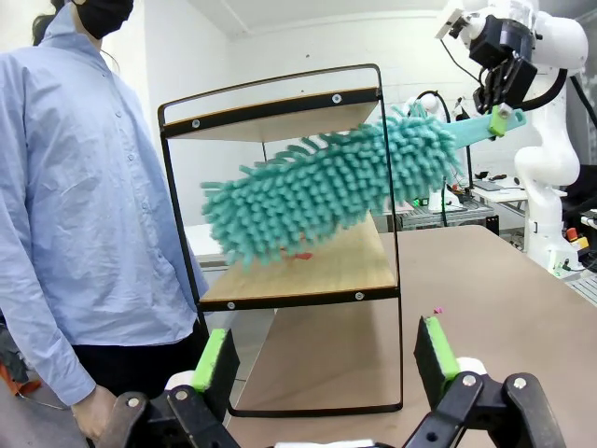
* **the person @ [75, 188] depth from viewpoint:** 412 mm
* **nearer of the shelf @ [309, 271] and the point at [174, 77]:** the shelf @ [309, 271]
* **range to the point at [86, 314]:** 419 mm
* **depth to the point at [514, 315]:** 477 mm
